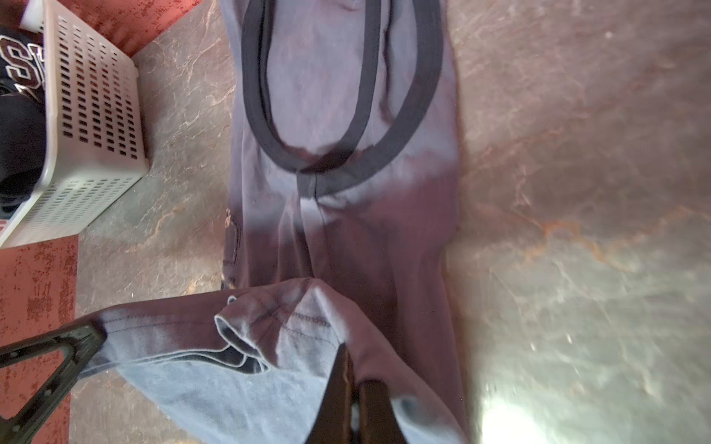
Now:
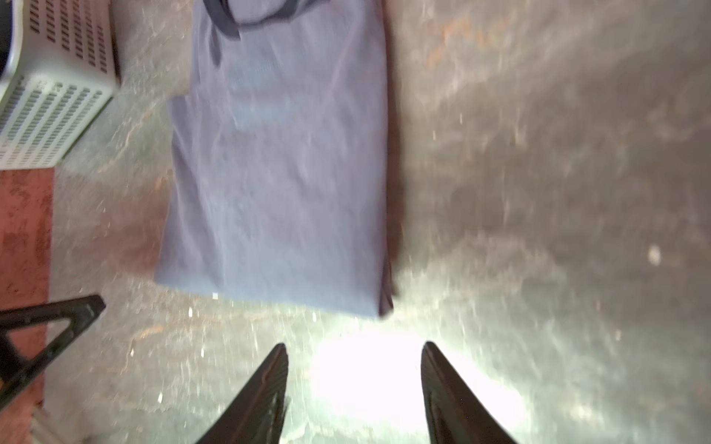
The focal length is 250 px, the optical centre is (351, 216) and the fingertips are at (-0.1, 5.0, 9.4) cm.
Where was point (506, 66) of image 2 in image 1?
[631, 291]
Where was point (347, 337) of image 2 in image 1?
out of view
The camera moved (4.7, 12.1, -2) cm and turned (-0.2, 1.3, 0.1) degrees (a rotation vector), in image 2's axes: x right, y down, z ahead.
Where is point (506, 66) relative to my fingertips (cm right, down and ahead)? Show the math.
In image 1: (631, 291)
Lens distortion: small
Corrected for the turn = (631, 291) rotated by (0.2, -1.3, -0.1) degrees = (618, 288)
Disparity in y = 288 − 66 = 222 px
Pixels from centre = 288 − 216 = 72 px
Depth = (focal length × move down − pixels from centre × move ahead) / disparity = (250 × 12.1 − 72 × (-2)) / 222 = (3025 − (-144)) / 222 = 3169 / 222 = 14.3 cm
Right of the camera ≈ 8.9 cm
Down from the camera ≈ -8.1 cm
From the fingertips = (right, down, depth) − fingertips = (8.9, -8.1, 14.3) − (-0.1, 5.0, 9.4) = (9.0, -13.1, 4.9) cm
Between the fingers? no
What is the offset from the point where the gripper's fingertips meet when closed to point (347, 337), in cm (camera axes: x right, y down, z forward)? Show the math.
In image 1: out of view, so can't triangulate
Estimated depth ≈ 19.1 cm
Right of the camera ≈ -0.3 cm
Down from the camera ≈ 8.7 cm
From the fingertips = (right, down, depth) − fingertips = (-0.3, 8.7, 19.1) − (-0.1, 5.0, 9.4) = (-0.2, 3.7, 9.7) cm
Between the fingers? no
